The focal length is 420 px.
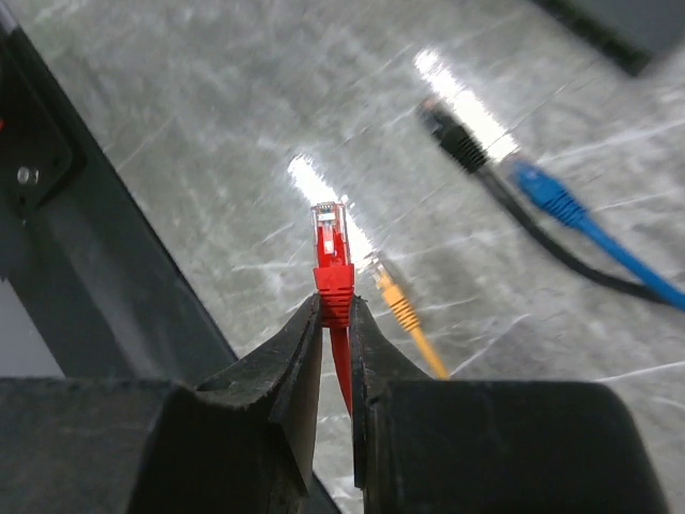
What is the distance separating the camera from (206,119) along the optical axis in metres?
0.255

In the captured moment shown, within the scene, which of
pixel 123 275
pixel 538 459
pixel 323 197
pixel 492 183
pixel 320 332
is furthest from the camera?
pixel 123 275

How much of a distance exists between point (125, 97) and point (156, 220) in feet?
0.275

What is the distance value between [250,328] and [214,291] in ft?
0.107

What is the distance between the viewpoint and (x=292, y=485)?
0.076m

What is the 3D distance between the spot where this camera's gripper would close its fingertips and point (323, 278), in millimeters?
12

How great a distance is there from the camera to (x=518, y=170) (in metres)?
0.203

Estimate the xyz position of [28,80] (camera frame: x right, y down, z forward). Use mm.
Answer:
(-226, -122, 292)

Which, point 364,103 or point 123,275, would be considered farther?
point 123,275

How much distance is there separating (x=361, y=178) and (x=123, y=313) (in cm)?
18.0

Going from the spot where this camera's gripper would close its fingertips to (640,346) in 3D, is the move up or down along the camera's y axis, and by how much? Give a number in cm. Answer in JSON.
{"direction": "down", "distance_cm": 2.3}

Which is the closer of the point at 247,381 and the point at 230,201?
the point at 247,381

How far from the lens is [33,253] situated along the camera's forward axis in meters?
0.296

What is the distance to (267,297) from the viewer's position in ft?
0.807

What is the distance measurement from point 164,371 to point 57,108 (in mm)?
196

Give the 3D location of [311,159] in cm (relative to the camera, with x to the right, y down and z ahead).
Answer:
(-2.2, -5.3, 23.5)

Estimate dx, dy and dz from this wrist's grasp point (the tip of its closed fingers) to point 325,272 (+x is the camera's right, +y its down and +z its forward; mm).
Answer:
(-3, -12, -4)

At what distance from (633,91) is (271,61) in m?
0.184

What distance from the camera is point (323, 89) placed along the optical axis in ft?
0.759

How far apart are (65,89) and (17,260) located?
0.127 m

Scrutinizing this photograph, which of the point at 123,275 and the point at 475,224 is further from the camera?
the point at 123,275

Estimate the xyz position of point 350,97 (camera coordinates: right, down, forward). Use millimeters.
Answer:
(0, -85, 227)

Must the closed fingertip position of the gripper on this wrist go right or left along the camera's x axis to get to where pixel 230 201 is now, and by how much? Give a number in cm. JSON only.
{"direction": "left", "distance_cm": 6.6}

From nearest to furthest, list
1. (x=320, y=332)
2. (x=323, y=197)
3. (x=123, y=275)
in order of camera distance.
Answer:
1. (x=320, y=332)
2. (x=323, y=197)
3. (x=123, y=275)

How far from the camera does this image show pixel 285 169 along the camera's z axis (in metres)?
0.240

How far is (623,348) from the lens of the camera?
0.629ft

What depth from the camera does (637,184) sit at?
18.8 cm
